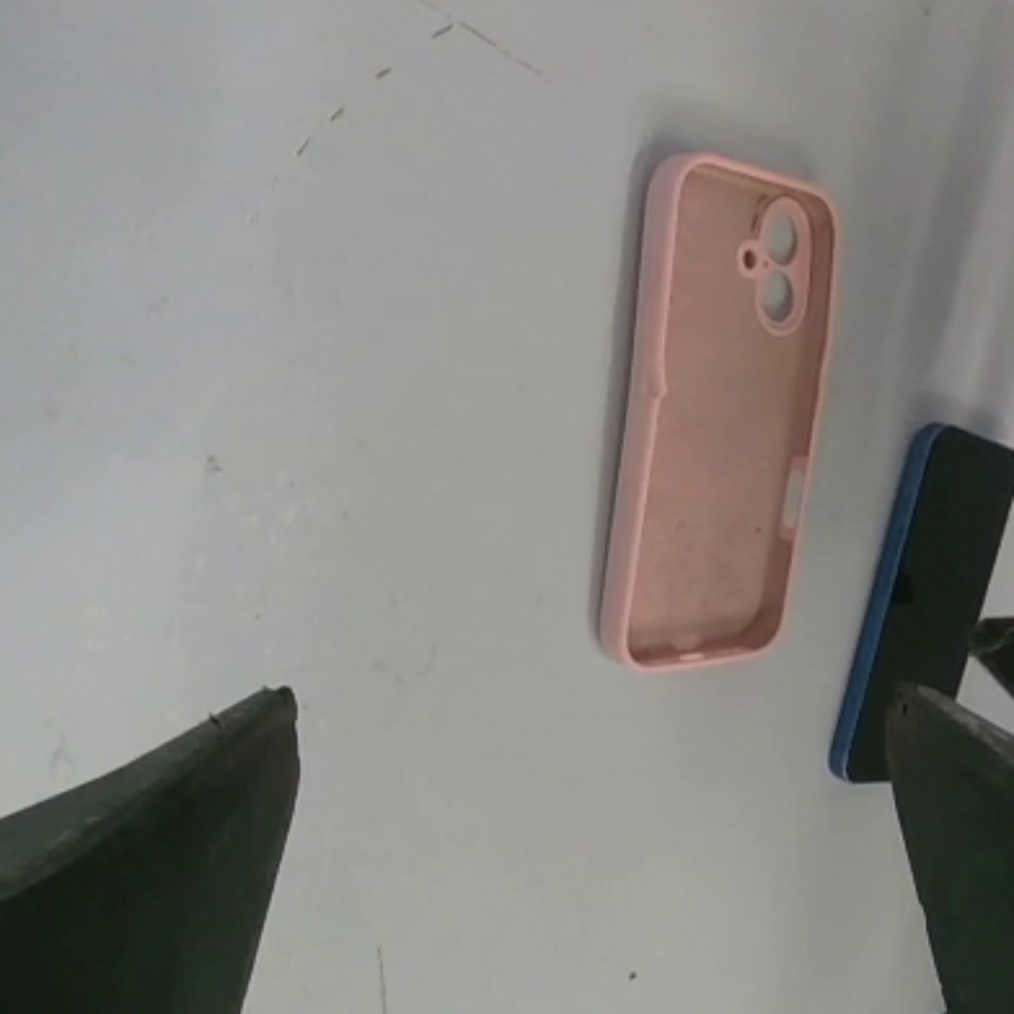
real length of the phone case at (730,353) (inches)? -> I'd say 6 in.
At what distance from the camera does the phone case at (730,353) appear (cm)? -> 31 cm from the camera.
